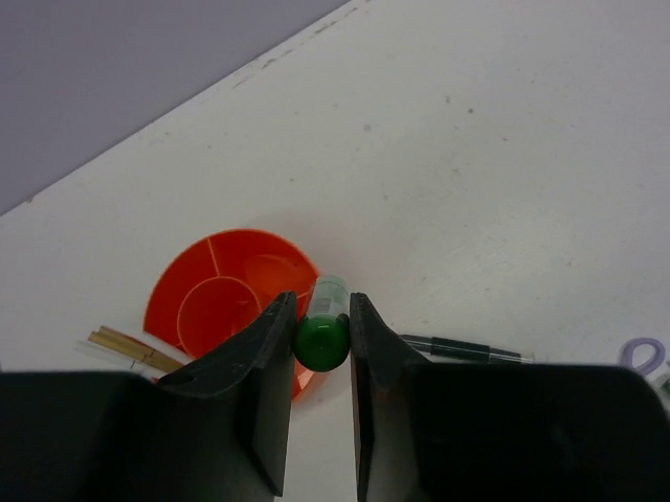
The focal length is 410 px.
(1) Which sits further from the lens, pixel column 414, row 300 or pixel column 182, row 89?
Solution: pixel column 182, row 89
(2) What's the distance to pixel column 443, row 166 from the camera position, in centimeters?
Solution: 41.4
(3) How far does pixel column 629, row 169 lie from the point of view of this shot, in centimeters?
Solution: 38.3
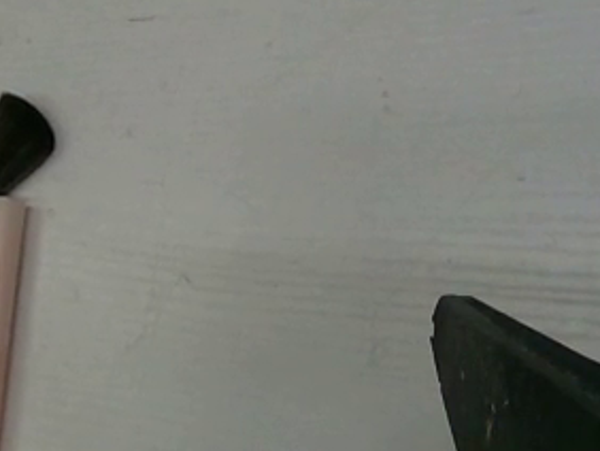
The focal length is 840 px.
(4) Which sits further from the lens, pixel column 481, row 292 or pixel column 143, row 173?
Solution: pixel column 143, row 173
(5) What's the distance to pixel column 554, row 360 from the camera position, in centimeters?
Solution: 11.4
(6) How far does pixel column 186, row 290 lie from the point of view of this shot, in centimeters?
Solution: 26.6
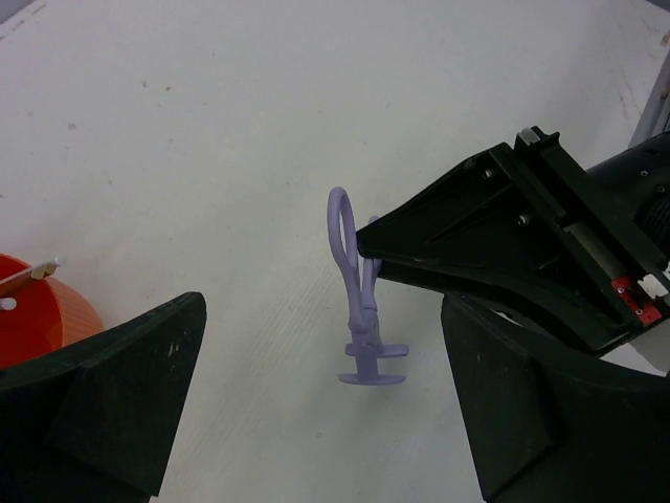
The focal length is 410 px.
(7) Which sits further from the lens, pixel column 624, row 130 or pixel column 626, row 354?
Solution: pixel column 624, row 130
(8) What's the distance to pixel column 588, row 243 from the camera position, in centimeters?
Solution: 16.9
(9) How far does pixel column 344, row 46 lie from the point of view of this shot, in centimeters?
Solution: 50.7
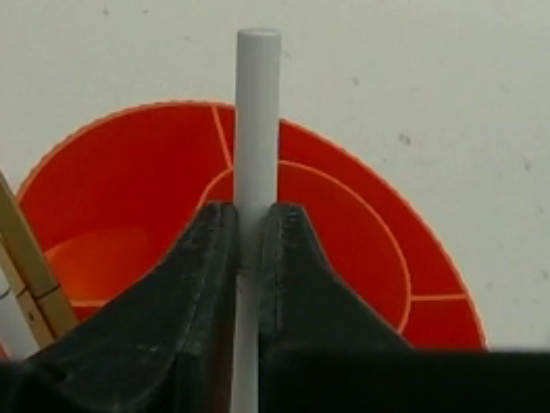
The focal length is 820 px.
(10) Which sits further from the lens, pixel column 92, row 220 or pixel column 496, row 299?
Solution: pixel column 496, row 299
(11) What's the distance to pixel column 378, row 186 from the camera position, in centimeters?
Solution: 28.0
(12) How far does pixel column 334, row 165 lie from the point of view of this shot, in centimeters?
Solution: 28.2
